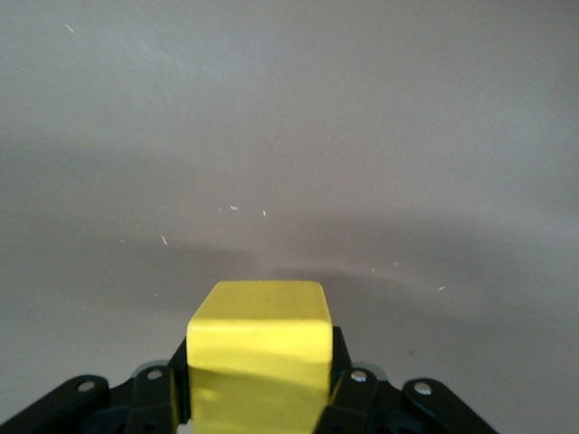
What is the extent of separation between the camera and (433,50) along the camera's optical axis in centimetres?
21.0

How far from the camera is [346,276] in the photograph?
242mm

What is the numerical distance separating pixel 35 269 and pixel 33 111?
0.112 m

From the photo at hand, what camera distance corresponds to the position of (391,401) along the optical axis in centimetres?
10.7

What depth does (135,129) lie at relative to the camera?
229 millimetres

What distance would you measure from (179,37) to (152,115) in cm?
5.1

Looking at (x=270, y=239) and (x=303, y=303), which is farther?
(x=270, y=239)

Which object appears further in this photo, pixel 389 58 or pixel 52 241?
pixel 52 241

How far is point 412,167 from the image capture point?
22.5 centimetres

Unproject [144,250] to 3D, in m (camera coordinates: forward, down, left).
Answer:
(0.245, 0.022, 0.104)

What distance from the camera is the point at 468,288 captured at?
23.9 centimetres

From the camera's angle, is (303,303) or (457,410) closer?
(457,410)

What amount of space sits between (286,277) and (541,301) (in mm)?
177

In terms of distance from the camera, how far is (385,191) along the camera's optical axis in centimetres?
22.9

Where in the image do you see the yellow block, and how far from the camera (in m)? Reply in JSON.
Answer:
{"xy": [258, 349], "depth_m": 0.120}

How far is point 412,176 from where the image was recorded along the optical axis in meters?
0.226

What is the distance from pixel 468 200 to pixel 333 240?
3.61 inches

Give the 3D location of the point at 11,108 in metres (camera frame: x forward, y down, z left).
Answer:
(0.230, -0.073, 0.186)
